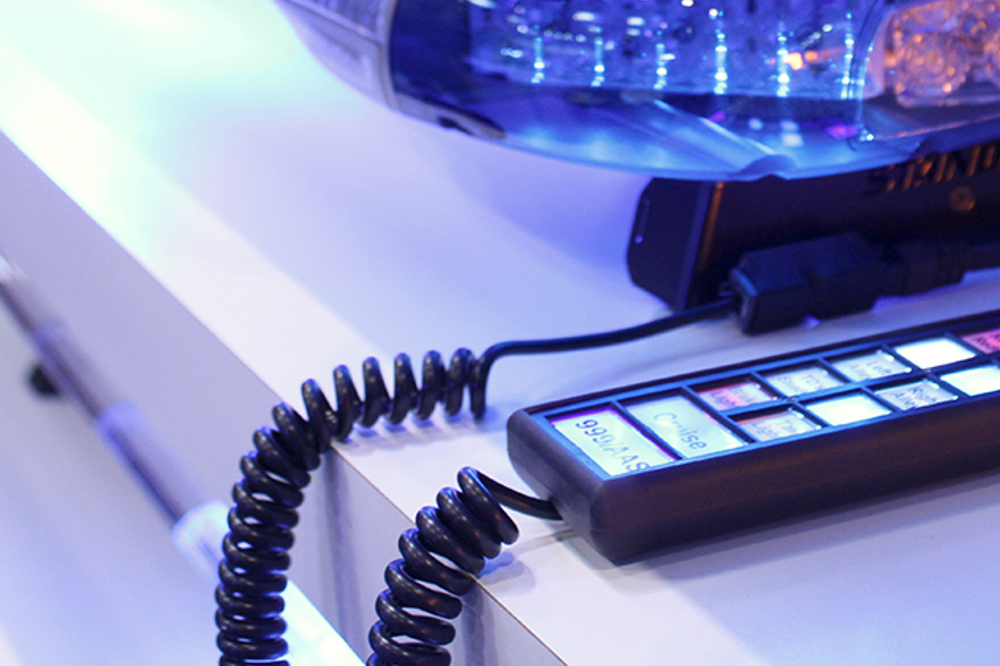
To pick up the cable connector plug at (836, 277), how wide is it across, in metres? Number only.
0.021
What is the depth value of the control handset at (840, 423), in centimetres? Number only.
52.5
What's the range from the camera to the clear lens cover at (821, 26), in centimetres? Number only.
59.8
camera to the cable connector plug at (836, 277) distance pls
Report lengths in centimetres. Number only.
60.2
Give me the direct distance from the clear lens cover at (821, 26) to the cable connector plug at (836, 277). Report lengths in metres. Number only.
0.067
